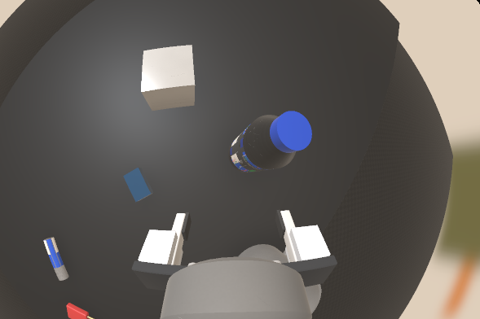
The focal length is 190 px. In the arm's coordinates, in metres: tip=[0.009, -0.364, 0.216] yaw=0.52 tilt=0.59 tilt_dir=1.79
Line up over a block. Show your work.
Block: pixel (138, 184)
Spot straight below the gripper: (214, 198)
Error right in the picture ≈ -0.097 m
Error up in the picture ≈ 0.021 m
Picture right, in the arm's axes = (cos(yaw), sin(yaw)) = (cos(0.52), sin(0.52)) = (0.868, 0.497)
Picture up, in the arm's axes = (-sin(yaw), cos(yaw)) = (-0.497, 0.868)
Move = error right × picture right + error up × picture up = -0.097 × (0.868, 0.497) + 0.021 × (-0.497, 0.868) = (-0.095, -0.030) m
New position = tip + move = (0.009, -0.364) + (-0.095, -0.030) = (-0.086, -0.394) m
Length of the move = √((-0.095)² + (-0.030)²) = 0.100 m
Already lined up (within 0.02 m)? 0.100 ≥ 0.02, so no
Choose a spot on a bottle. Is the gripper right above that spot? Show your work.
Bottle: pixel (270, 142)
Spot straight below the gripper: (214, 198)
Error right in the picture ≈ 0.033 m
Error up in the picture ≈ 0.054 m
Picture right, in the arm's axes = (cos(yaw), sin(yaw)) = (cos(0.52), sin(0.52)) = (0.868, 0.497)
Picture up, in the arm's axes = (-sin(yaw), cos(yaw)) = (-0.497, 0.868)
Move = error right × picture right + error up × picture up = 0.033 × (0.868, 0.497) + 0.054 × (-0.497, 0.868) = (0.002, 0.063) m
New position = tip + move = (0.009, -0.364) + (0.002, 0.063) = (0.011, -0.301) m
Length of the move = √(0.002² + 0.063²) = 0.063 m
Lined up (within 0.02 m)? 0.063 ≥ 0.02, so no
